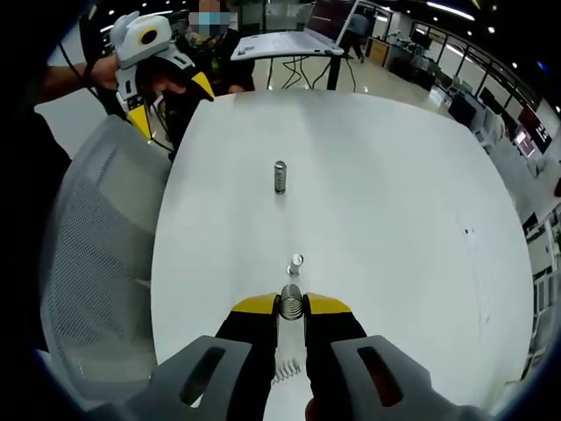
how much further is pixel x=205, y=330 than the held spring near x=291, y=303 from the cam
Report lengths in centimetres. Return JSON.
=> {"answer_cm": 7.4}
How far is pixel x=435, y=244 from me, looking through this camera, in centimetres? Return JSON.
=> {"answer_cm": 24.4}
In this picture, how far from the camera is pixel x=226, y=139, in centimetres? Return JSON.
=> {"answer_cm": 33.9}
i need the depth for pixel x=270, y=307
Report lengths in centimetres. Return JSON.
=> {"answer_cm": 9.1}
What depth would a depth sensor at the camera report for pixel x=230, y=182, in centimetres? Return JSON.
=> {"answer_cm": 28.6}
